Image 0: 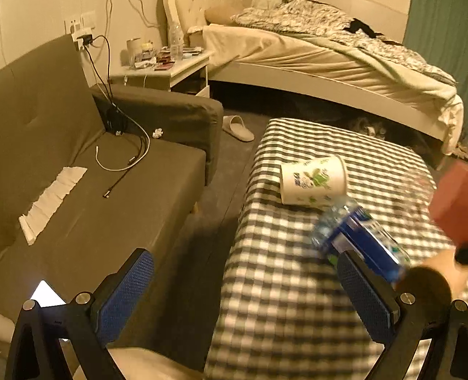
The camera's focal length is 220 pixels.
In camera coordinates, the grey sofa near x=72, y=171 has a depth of 62.1 centimeters.
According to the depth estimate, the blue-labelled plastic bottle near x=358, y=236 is 19.4 centimeters from the camera.
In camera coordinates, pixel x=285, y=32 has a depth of 107.6 centimeters.
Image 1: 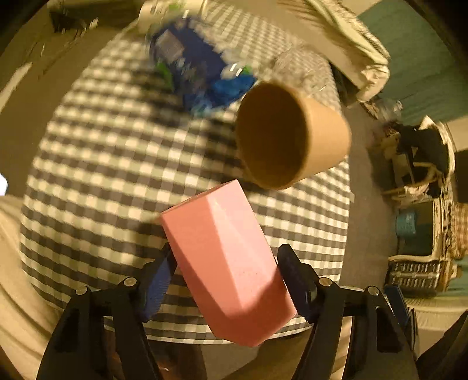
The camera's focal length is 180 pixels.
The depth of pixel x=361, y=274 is 108.5 centimeters.
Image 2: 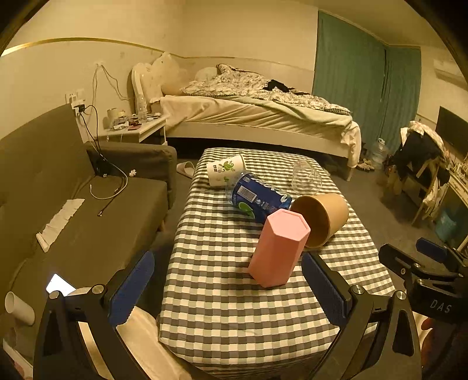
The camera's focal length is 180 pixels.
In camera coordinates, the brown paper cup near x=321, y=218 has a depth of 32.2 centimeters.
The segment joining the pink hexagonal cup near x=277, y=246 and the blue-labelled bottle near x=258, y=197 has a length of 12.2 centimeters.
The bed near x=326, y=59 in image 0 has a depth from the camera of 105.1 centimeters.
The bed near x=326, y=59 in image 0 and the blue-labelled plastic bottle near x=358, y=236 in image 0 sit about 124.1 centimeters from each other.
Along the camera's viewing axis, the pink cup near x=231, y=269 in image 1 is 8.6 centimeters out.
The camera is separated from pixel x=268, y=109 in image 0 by 154.2 centimeters.
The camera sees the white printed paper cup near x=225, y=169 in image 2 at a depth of 37.2 centimeters.
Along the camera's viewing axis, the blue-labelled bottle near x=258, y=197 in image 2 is 29.5 centimeters out.
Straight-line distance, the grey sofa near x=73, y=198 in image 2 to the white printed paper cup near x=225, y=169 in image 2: 79.4 centimeters.
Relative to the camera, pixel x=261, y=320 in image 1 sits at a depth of 8.7 centimeters.
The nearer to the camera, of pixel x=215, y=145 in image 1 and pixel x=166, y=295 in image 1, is pixel x=166, y=295 in image 1.
